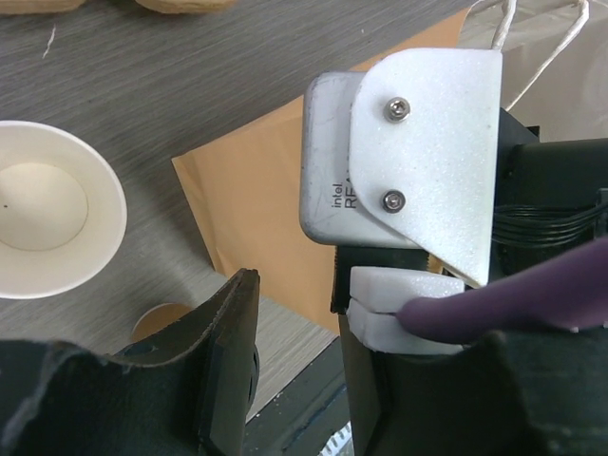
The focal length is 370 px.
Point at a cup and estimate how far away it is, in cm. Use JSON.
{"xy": [62, 197], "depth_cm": 26.2}
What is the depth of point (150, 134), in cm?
30.9
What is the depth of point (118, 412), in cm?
4.3
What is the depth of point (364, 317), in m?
0.081
